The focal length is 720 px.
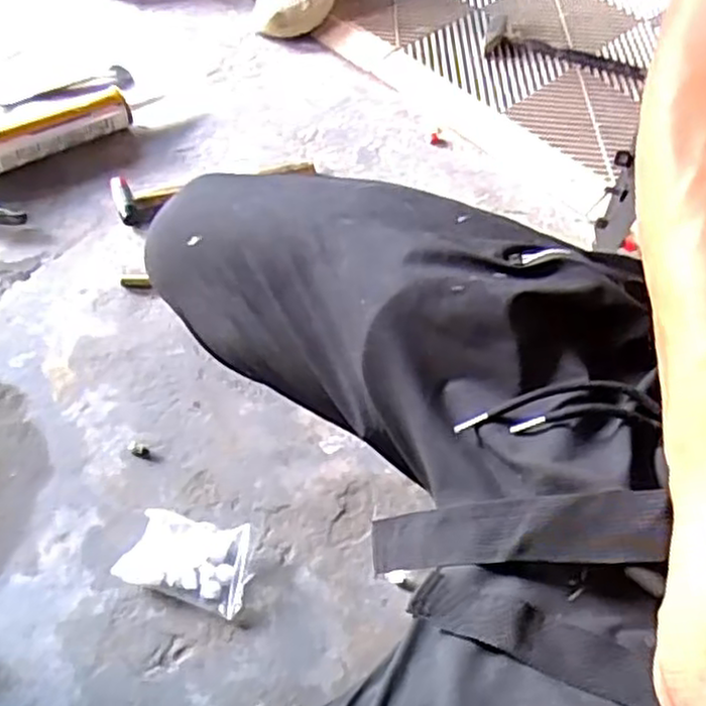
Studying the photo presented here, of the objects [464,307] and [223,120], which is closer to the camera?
[464,307]

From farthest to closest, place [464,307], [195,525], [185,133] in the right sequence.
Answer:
1. [185,133]
2. [195,525]
3. [464,307]

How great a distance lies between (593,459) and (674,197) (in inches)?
5.13

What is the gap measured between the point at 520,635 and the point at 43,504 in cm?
46.7

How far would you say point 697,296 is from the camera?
0.298m

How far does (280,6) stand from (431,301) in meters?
0.853

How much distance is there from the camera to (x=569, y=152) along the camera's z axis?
97.2cm

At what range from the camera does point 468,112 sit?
1.003m

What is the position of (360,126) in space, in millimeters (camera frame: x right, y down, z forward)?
(10, -307, 981)

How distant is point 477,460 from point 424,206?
0.176m

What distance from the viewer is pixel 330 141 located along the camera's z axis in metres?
0.954

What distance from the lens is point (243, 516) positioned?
2.121 ft

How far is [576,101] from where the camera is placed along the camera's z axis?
103.9 centimetres

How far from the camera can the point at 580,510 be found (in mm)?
349

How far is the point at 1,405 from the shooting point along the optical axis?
2.255 feet

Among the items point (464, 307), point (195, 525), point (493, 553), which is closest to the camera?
point (493, 553)

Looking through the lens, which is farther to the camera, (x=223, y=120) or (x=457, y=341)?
(x=223, y=120)

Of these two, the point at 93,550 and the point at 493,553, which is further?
the point at 93,550

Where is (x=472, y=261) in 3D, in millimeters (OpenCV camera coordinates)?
(69, -53, 422)

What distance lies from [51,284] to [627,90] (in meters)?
0.833

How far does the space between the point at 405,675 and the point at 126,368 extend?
480 millimetres

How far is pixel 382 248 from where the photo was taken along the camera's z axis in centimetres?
44.3

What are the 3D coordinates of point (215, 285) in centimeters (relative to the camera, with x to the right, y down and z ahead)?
(-9.6, -4.7, 49.9)
